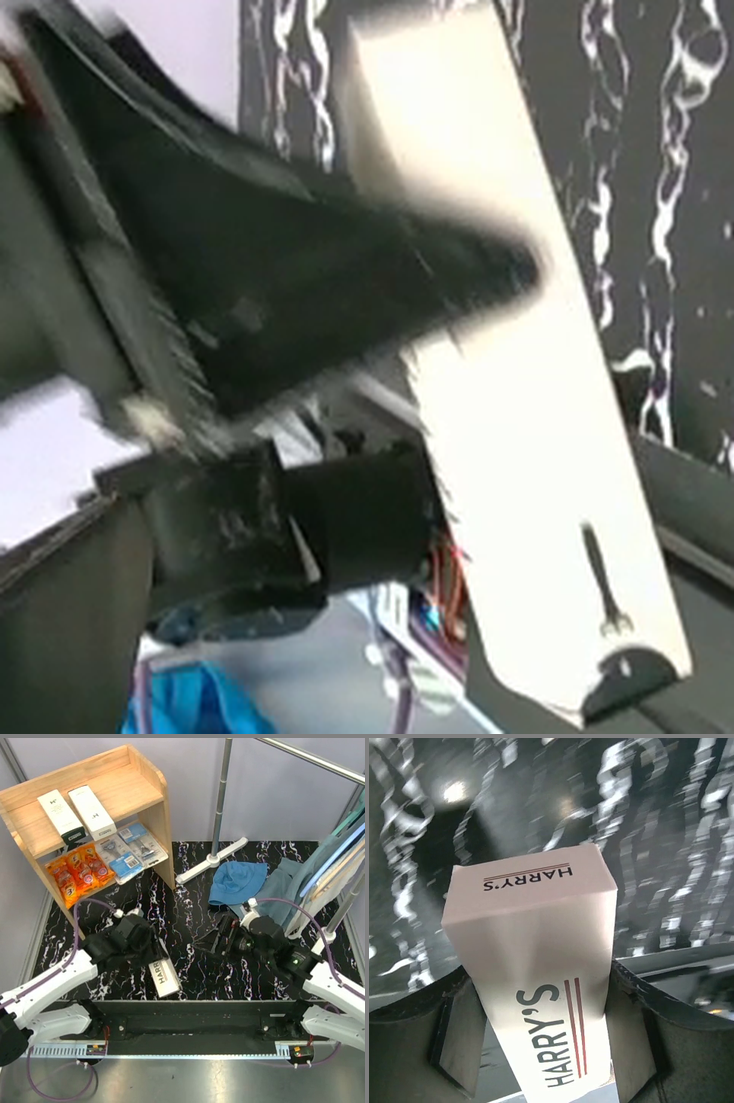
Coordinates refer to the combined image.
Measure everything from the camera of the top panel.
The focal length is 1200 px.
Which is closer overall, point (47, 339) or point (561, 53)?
point (47, 339)

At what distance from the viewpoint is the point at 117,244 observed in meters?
0.248

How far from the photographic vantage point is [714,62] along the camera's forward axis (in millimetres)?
380

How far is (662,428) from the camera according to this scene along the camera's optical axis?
42.1cm

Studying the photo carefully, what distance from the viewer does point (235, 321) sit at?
0.262 metres

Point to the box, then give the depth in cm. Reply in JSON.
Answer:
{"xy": [516, 400], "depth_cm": 27.1}

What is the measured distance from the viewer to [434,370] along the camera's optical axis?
0.940 ft

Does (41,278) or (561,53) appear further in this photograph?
(561,53)

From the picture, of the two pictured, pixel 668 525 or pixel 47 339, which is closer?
pixel 47 339

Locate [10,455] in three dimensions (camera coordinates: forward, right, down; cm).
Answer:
(79.5, -22.8, 5.8)

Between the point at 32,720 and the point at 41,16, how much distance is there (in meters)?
0.163

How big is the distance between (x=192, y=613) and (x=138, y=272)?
25.9cm

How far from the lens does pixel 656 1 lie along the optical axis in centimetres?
40.0

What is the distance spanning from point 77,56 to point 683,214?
227 millimetres

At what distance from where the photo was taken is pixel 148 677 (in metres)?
0.774

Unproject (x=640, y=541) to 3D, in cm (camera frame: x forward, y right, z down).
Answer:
(27.5, 6.4, 4.1)

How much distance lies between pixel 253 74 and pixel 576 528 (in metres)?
0.484

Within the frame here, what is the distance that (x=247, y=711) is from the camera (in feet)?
2.541
